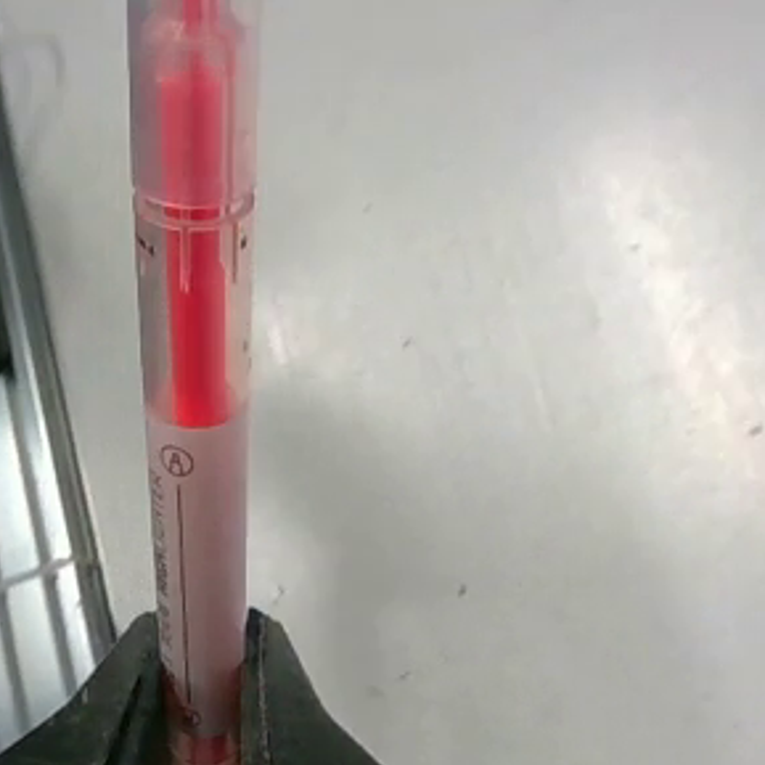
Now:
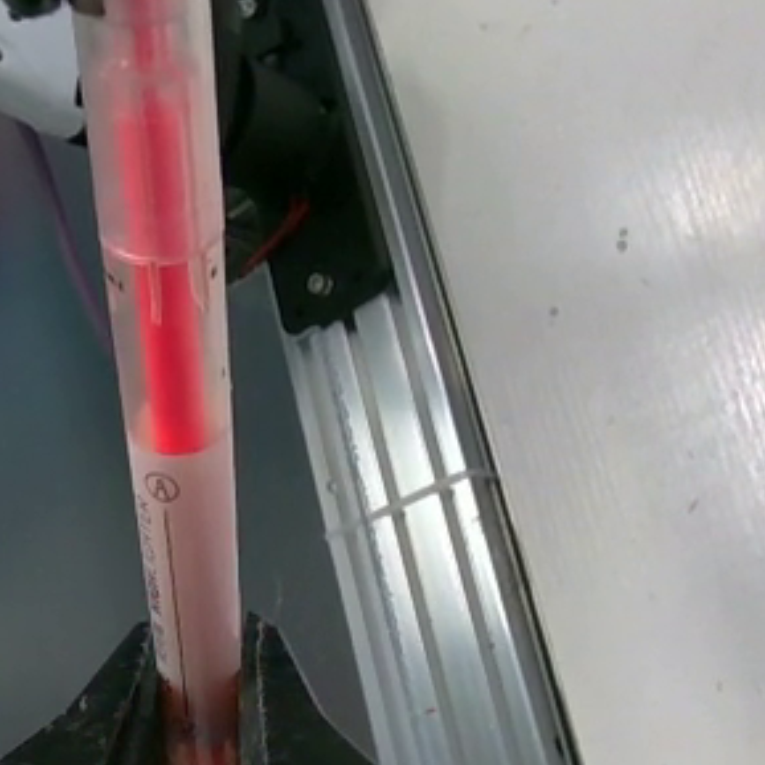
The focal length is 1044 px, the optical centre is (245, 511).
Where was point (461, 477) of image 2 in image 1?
[66, 563]
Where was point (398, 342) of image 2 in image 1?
[11, 424]
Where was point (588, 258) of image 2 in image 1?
hidden
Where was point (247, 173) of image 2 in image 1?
out of view
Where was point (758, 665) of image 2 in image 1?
hidden
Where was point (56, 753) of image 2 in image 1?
on the gripper
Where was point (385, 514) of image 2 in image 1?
out of view
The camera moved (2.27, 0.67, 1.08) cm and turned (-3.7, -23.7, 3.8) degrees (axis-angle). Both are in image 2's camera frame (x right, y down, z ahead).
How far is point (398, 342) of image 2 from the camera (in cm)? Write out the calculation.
In image 1: (11, 424)
Lens distortion: small
With the camera's turn undone = (11, 424) rotated by (3.7, 23.7, -3.8) degrees = (441, 357)
Parallax in x = 441 - 398 = 43 px
Pixels from centre = 441 - 245 = 196 px
Depth = (focal length * move right - pixels from centre * move ahead) / parallax = (1044 * 2.27 - 196 * 1.08) / 43 = (2369.88 - 211.68) / 43 = 2158.2 / 43 = 50.2 cm
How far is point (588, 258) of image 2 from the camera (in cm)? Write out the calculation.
In image 1: hidden, so can't triangulate
Estimated depth: about 44.0 cm
